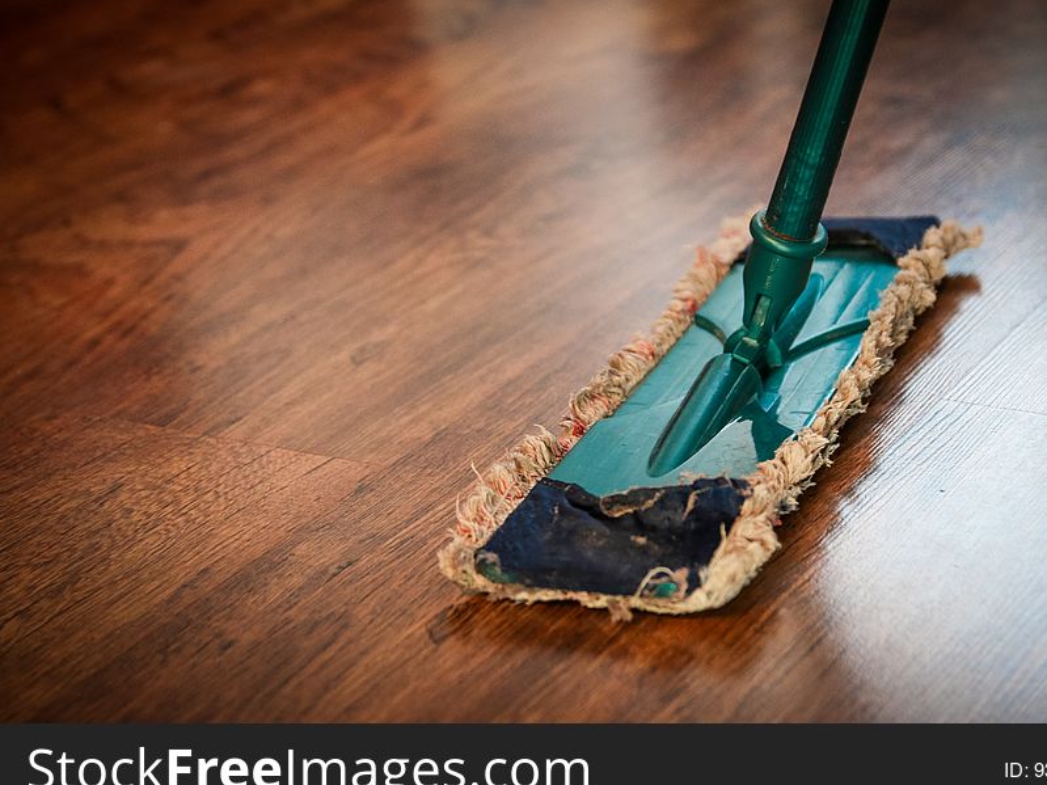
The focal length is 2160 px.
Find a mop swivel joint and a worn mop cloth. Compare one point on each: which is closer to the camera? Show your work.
Mop swivel joint: at (771, 290), depth ~ 106.2 cm
Worn mop cloth: at (720, 497), depth ~ 96.1 cm
Depths: 96.1 < 106.2
Closer: worn mop cloth
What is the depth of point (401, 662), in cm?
93.0
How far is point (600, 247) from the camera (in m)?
1.28
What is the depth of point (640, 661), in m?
0.92
